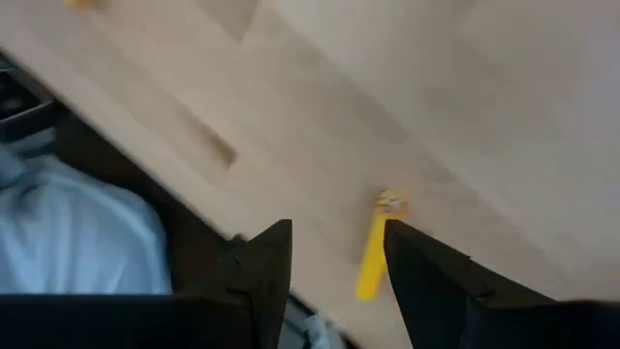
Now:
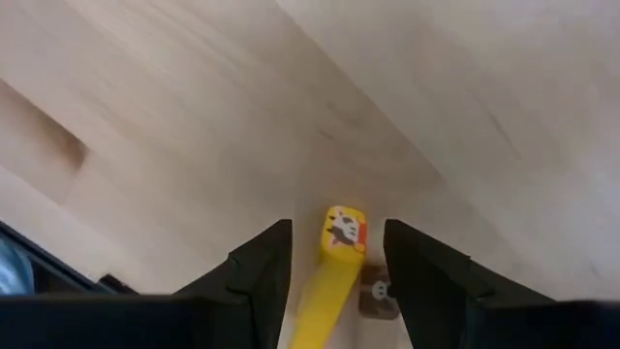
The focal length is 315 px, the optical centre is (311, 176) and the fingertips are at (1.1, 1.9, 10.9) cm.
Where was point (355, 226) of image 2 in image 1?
[399, 203]
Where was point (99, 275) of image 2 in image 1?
[234, 234]
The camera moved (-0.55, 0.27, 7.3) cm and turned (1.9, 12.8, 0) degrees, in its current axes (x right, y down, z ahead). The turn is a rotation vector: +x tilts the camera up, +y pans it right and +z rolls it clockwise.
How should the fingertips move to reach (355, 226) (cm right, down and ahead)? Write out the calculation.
In image 1: (399, 203)
Lens distortion: small
Corrected for the turn = (399, 203) rotated by (-1.9, -12.8, 0) degrees = (327, 212)
Disparity in x = 327 − 355 = -28 px
Pixels from centre = 327 − 311 = 16 px
Depth = (focal length × move right − pixels from centre × move ahead) ÷ disparity = (315 × (-0.55) − 16 × 7.3) ÷ (-28) = (-173.25 − 116.8) ÷ (-28) = -290.05 ÷ (-28) = 10.4 cm
Right of the camera = (x − centre x) × depth ÷ focal length = (355 − 311) × 10.4 ÷ 315 = 1.5 cm
Down from the camera = (y − centre y) × depth ÷ focal length = (226 − 176) × 10.4 ÷ 315 = 1.7 cm
From the fingertips = (right, down, depth) − fingertips = (1.5, 1.7, 10.4) − (1.1, 1.9, 10.9) = (0.4, -0.2, -0.5) cm
Would closing now pinch that exact spot? yes
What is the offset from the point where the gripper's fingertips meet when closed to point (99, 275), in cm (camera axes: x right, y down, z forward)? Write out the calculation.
In image 1: (234, 234)
Lens distortion: small
Corrected for the turn = (234, 234) rotated by (-1.9, -12.8, 0) degrees = (153, 250)
Disparity in x = 153 − 99 = 54 px
Pixels from centre = 153 − 311 = -158 px
Depth = (focal length × move right − pixels from centre × move ahead) ÷ disparity = (315 × (-0.55) − (-158) × 7.3) ÷ 54 = (-173.25 − (-1153.4)) ÷ 54 = 980.15 ÷ 54 = 18.2 cm
Right of the camera ≈ -12.5 cm
Down from the camera ≈ 5.8 cm
From the fingertips = (right, down, depth) − fingertips = (-12.5, 5.8, 18.2) − (1.1, 1.9, 10.9) = (-13.6, 3.9, 7.3) cm
Would closing now pinch that exact spot? no
